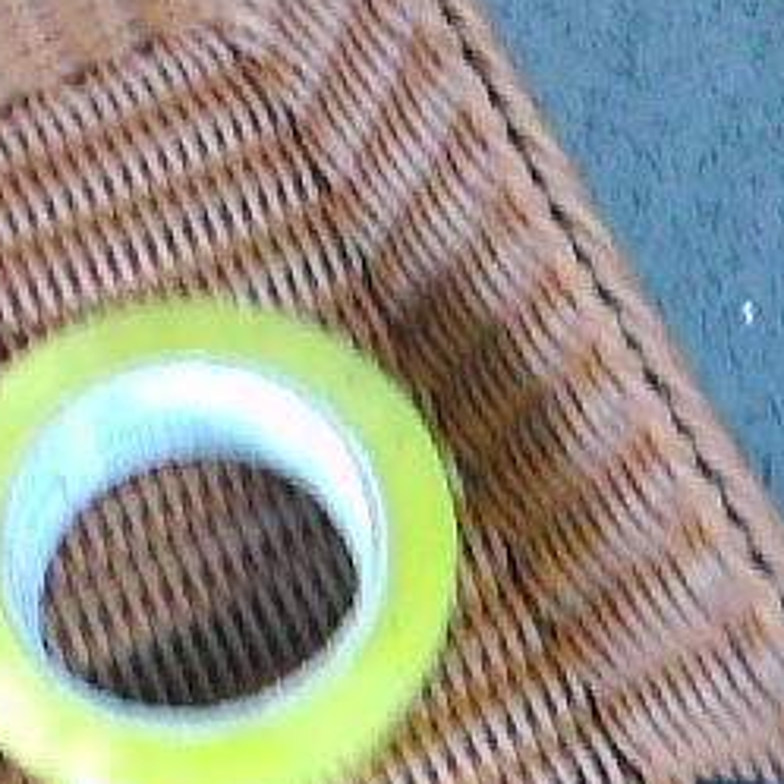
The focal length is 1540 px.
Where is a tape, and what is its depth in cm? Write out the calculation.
Location: (155, 385)
Edges: (39, 779), (333, 339)
Size in pixels = sqrt((333 - 39)^2 + (779 - 339)^2) = 529 px
Real size ≈ 11.0 cm
Distance = focal length * real size / size in pixels = 1540 * 11.0 / 529 = 32.0 cm
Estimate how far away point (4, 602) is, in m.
0.312
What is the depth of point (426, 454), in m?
0.324
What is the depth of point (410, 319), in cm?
37.0
